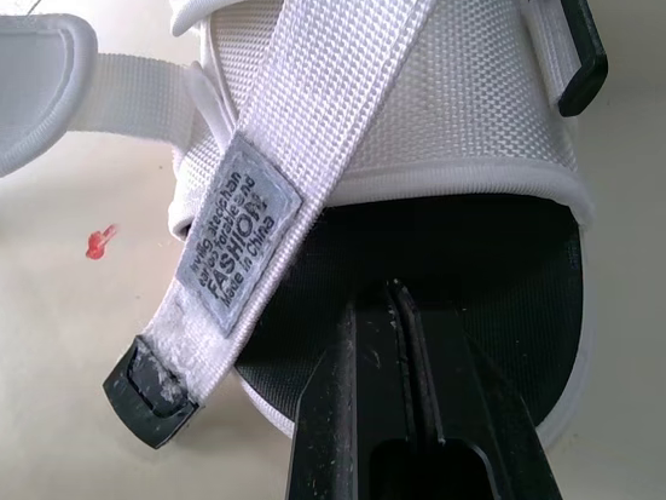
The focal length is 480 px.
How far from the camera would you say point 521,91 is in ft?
0.31

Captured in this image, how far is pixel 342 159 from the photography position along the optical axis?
75 mm

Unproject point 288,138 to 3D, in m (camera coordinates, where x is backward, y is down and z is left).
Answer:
(-0.080, -0.018, 0.007)

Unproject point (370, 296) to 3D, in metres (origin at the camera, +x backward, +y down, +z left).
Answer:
(-0.083, 0.008, -0.007)

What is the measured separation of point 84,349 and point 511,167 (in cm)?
13.0

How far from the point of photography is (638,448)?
8.8 centimetres

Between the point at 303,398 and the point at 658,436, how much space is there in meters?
0.07

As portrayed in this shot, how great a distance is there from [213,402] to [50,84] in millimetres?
83

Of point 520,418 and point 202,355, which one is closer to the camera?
point 520,418

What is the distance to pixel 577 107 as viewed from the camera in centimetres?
9.1

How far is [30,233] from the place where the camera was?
0.592 ft

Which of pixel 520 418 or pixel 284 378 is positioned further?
pixel 284 378

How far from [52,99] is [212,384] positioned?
0.07 meters

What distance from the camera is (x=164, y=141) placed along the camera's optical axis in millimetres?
120

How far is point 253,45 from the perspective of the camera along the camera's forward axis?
105 millimetres

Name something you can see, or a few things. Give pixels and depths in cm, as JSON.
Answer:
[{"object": "loose white strap", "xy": [242, 231], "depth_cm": 8.6}]

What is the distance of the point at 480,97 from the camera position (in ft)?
0.30
